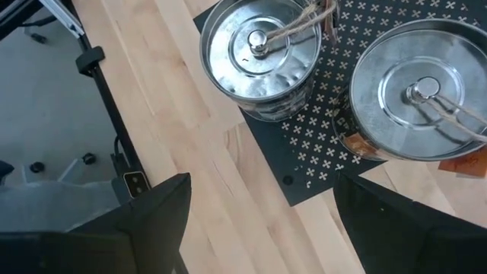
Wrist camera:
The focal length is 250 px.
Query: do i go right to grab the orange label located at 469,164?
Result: yep
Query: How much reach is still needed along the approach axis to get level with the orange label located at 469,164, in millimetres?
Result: Close to 24 mm.
